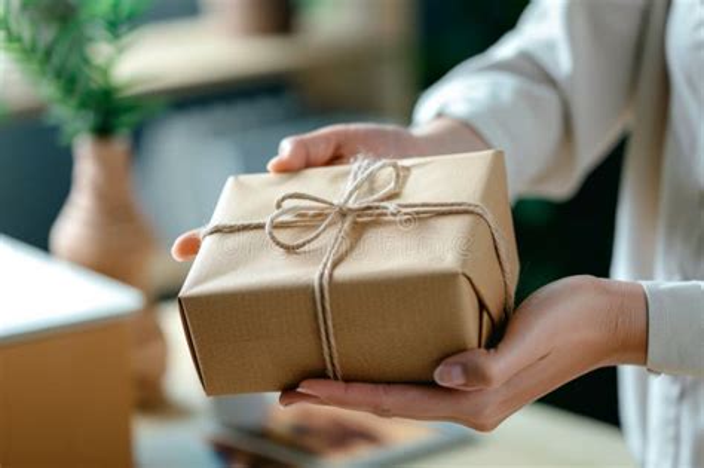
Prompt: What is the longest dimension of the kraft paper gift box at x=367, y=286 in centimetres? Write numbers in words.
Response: seventeen centimetres

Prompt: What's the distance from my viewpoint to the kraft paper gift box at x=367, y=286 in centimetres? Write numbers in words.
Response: ninety-nine centimetres

